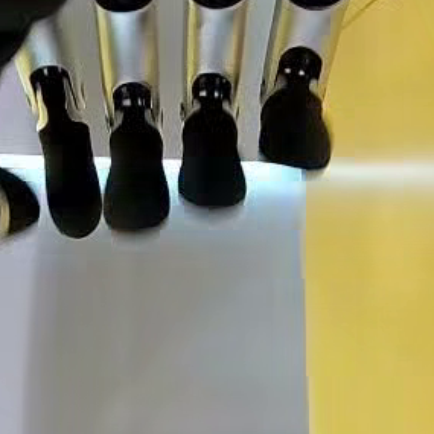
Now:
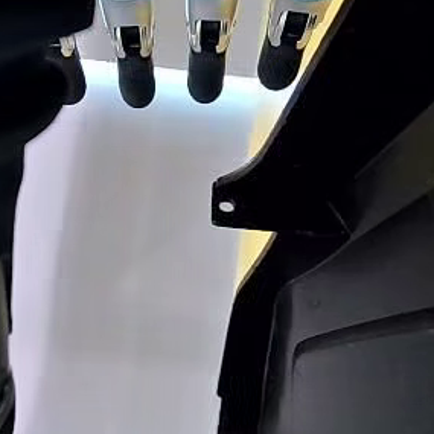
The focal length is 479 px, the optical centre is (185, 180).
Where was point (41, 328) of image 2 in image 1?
out of view
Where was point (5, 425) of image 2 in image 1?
on the gripper
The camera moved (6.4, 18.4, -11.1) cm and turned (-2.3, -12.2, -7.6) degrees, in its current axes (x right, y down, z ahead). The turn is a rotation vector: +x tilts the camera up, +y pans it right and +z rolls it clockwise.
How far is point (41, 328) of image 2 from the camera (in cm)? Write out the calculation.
Match in image 1: out of view, so can't triangulate
Depth ≈ 55.1 cm
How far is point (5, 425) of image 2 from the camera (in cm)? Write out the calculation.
Match in image 1: it moves with the camera, so can't triangulate
Depth ≈ 8.5 cm
